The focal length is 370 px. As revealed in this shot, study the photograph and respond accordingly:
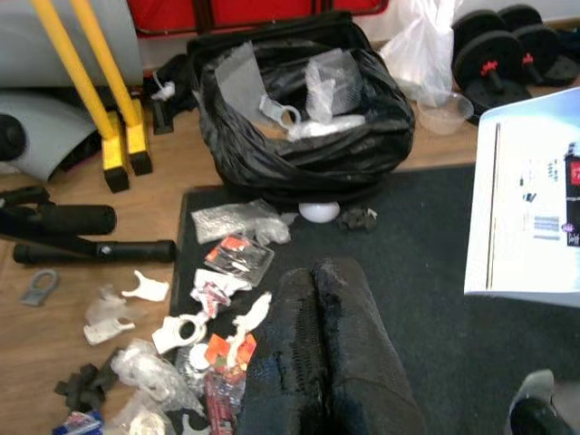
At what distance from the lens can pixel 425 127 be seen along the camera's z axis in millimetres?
1137

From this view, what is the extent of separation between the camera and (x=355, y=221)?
876mm

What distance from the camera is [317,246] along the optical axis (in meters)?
0.863

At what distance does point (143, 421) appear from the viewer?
24.40 inches

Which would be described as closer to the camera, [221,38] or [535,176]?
[535,176]

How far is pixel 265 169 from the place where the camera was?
76.5 centimetres

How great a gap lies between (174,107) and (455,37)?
38.22 inches

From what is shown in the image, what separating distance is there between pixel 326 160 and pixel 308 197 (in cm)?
10.2

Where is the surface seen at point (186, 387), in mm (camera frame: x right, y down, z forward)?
(-195, 306, 654)

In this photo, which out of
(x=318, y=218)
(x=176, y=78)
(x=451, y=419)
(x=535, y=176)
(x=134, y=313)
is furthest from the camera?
(x=176, y=78)

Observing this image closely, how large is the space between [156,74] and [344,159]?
0.762 m

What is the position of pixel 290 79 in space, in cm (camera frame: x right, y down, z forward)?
(-1.2, -34.4, 92.0)

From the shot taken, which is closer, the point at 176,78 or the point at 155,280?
the point at 155,280

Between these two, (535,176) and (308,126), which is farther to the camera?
(308,126)

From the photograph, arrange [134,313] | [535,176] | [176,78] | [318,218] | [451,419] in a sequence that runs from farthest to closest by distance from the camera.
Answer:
[176,78]
[318,218]
[134,313]
[451,419]
[535,176]

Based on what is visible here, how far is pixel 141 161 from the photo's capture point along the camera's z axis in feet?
3.326

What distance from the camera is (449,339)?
72.0 centimetres

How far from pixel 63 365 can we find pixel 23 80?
27.14 inches

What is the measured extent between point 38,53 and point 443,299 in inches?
42.88

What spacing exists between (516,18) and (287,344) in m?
1.544

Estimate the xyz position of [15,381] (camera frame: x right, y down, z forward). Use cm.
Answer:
(-53.0, 31.4, 69.4)

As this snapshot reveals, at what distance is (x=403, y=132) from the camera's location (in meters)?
0.836

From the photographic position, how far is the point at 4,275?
84.6cm
